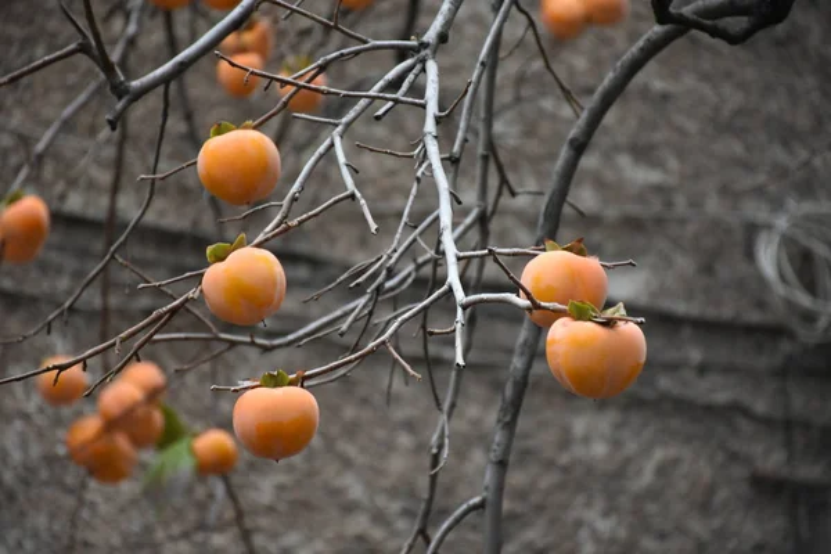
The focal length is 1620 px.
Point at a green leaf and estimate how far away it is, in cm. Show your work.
Pixel: (171, 463)
Edge pixels: (144, 485), (191, 442)
Size in the image = √((191 - 144)² + (485 - 442)²) = 64 px
Real size ≈ 8.0 cm
Distance from the camera = focal length · real size / size in the image = 1620 · 8.0 / 64 = 202.5 cm
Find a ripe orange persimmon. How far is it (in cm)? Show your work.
Pixel: (596, 356)
Edge pixels: (546, 352), (646, 360)
Size in the image = √((646 - 546)² + (360 - 352)²) = 100 px
Real size ≈ 6.8 cm
Distance from the camera = focal length · real size / size in the image = 1620 · 6.8 / 100 = 110.2 cm
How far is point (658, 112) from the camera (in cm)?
273.9
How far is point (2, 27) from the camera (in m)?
2.50
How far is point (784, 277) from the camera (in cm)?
275.0
